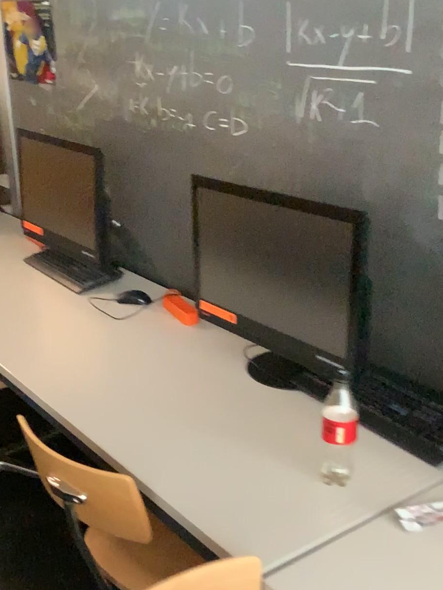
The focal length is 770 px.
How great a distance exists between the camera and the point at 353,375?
5.95 ft

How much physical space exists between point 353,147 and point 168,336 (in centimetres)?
72

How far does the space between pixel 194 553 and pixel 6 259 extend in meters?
1.61

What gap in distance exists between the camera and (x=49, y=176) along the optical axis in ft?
8.86

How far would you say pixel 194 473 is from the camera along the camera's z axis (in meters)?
1.51

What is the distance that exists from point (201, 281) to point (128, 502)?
0.73m

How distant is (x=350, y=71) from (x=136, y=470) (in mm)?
1010

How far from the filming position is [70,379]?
190 cm

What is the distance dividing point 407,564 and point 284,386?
66 centimetres

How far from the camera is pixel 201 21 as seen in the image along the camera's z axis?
2187 mm

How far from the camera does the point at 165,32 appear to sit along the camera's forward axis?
233 centimetres

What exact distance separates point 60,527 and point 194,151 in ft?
4.20

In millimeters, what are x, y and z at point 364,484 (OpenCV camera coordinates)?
(274, 364, 1472)

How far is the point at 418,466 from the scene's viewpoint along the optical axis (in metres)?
1.55

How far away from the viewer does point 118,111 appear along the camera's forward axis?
2630 mm

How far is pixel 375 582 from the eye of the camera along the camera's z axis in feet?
3.95

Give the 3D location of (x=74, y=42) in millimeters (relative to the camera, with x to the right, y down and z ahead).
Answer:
(-522, -894, 2765)

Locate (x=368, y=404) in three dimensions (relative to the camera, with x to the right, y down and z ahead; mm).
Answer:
(327, 245, 1721)
